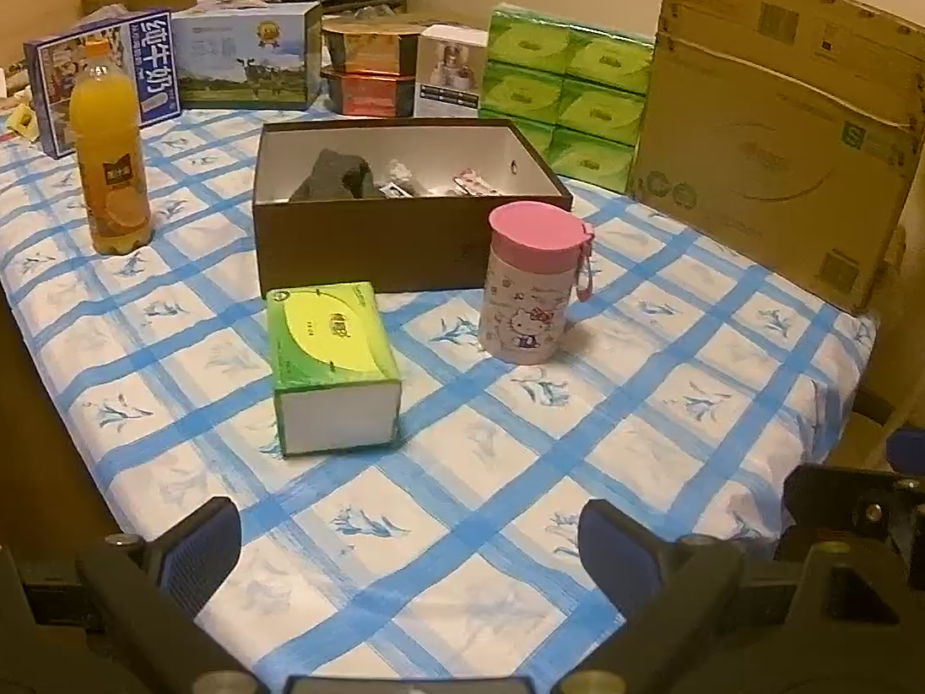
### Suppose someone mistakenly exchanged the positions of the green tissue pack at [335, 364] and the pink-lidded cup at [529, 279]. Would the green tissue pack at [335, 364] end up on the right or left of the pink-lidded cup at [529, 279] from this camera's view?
right

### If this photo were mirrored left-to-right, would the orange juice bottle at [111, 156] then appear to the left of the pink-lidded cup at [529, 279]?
no

